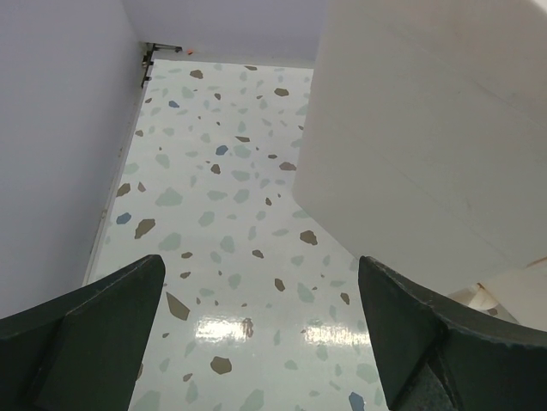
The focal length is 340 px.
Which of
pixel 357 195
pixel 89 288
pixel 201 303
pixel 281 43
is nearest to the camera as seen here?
pixel 89 288

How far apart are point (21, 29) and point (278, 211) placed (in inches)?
10.71

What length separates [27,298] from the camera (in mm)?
299

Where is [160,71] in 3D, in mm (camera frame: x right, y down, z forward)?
(-151, -178, 447)

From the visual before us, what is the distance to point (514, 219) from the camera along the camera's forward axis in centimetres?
17.0

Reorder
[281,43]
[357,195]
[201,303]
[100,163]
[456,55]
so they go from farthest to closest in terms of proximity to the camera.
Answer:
1. [281,43]
2. [100,163]
3. [201,303]
4. [357,195]
5. [456,55]

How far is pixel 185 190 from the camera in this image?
37.1cm

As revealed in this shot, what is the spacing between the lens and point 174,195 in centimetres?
36.8

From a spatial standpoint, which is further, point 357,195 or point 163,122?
point 163,122

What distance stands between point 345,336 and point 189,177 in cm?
23.3

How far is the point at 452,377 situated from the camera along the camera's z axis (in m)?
0.070

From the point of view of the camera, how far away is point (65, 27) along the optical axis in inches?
12.83

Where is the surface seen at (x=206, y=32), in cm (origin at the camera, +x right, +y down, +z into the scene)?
(-9.3, -24.0, 46.5)

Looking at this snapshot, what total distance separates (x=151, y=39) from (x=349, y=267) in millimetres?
418

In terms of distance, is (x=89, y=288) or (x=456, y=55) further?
(x=456, y=55)

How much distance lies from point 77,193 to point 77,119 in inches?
3.13

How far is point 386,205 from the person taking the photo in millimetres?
247

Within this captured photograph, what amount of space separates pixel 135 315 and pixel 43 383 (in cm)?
4.6

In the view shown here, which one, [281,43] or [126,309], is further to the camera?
[281,43]

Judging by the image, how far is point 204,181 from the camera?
377 mm

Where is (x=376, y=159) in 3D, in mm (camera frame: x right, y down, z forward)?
(69, -31, 222)

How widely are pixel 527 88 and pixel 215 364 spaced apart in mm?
293

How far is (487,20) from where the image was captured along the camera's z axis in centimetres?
12.3
